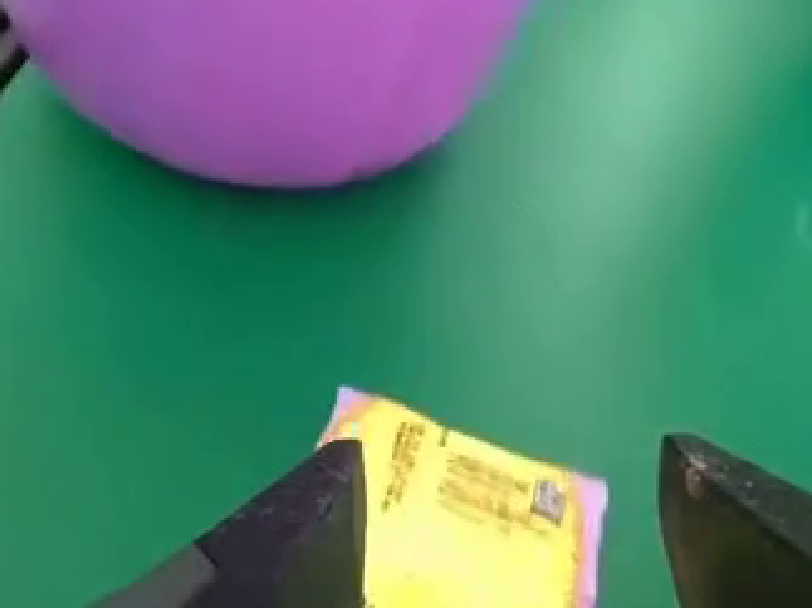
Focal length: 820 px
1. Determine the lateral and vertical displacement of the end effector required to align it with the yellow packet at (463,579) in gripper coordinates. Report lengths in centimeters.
left: 0.3 centimeters, down: 6.8 centimeters
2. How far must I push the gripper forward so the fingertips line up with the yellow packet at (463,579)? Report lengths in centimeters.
7.2 centimeters
